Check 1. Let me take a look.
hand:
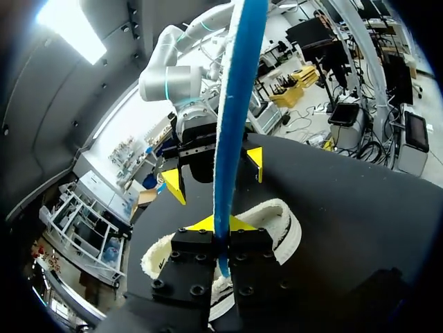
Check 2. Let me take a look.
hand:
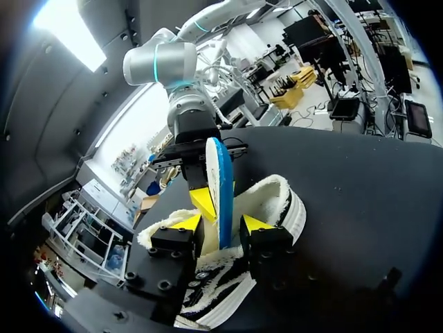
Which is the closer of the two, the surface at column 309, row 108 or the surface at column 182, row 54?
surface at column 182, row 54
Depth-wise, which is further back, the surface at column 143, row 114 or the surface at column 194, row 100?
surface at column 143, row 114
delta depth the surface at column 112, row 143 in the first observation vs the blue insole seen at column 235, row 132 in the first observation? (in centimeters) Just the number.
361.7
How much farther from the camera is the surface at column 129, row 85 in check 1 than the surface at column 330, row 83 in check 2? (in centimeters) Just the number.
164.9
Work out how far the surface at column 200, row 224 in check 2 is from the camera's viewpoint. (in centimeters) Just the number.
10.5
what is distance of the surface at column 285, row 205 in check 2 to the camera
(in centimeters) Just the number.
11.2
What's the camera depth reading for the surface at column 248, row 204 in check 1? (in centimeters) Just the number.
26.1
